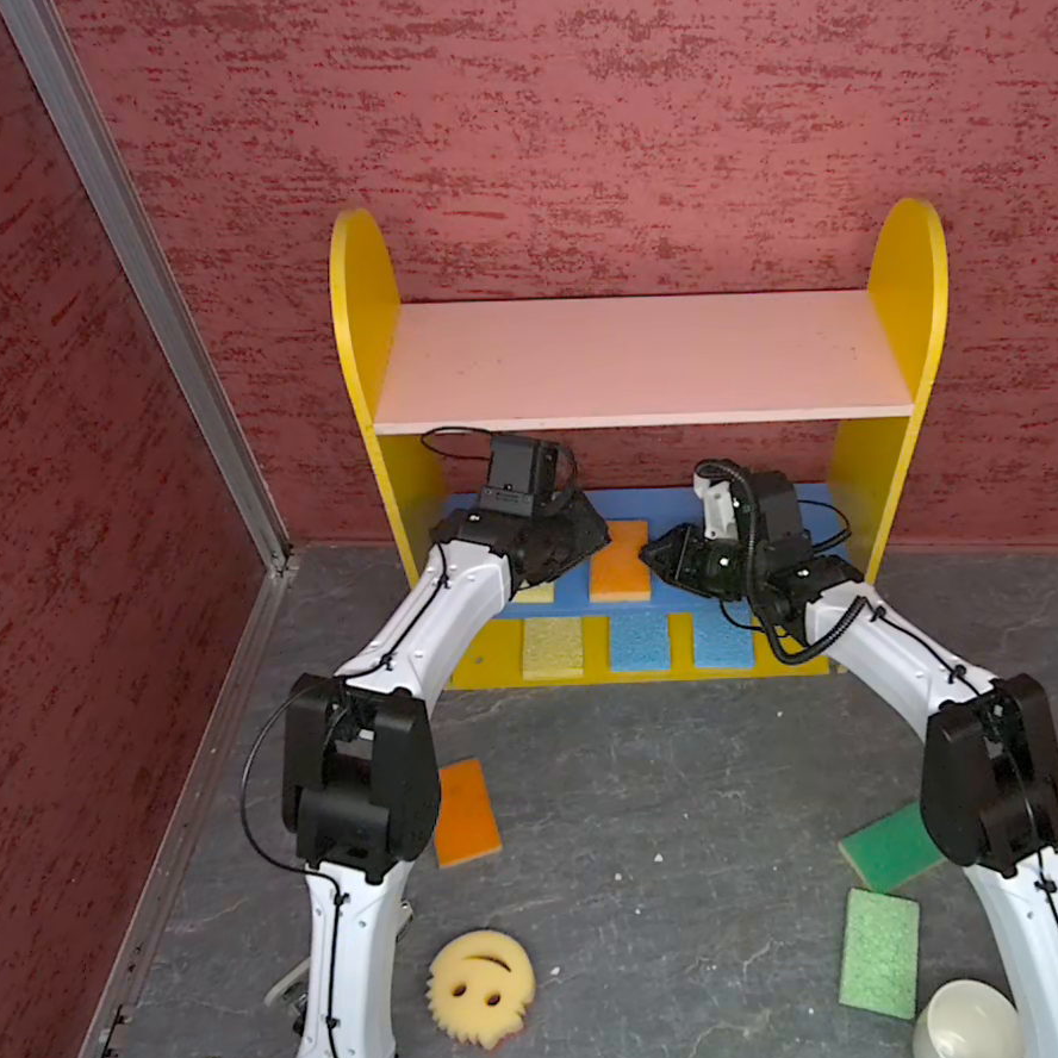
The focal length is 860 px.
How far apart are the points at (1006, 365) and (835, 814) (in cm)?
57.7
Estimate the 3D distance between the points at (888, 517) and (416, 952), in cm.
65.4
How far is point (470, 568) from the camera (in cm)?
69.3
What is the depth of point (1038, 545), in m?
1.273
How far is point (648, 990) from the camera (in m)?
0.851
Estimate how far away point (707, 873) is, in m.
0.929
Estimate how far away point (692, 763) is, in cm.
100.9
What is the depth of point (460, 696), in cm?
107.3
